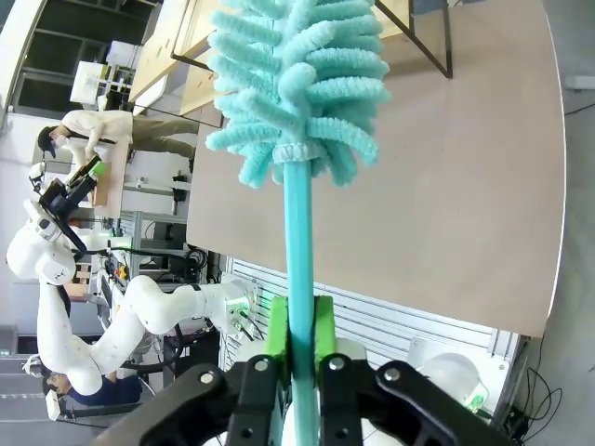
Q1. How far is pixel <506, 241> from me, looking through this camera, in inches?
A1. approx. 18.1 in

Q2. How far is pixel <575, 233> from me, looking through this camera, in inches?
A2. approx. 36.9 in

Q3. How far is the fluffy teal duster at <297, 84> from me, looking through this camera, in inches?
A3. approx. 4.1 in

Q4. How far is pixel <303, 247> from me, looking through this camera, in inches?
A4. approx. 4.7 in

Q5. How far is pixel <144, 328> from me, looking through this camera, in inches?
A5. approx. 37.6 in

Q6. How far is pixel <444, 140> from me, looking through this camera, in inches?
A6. approx. 21.4 in

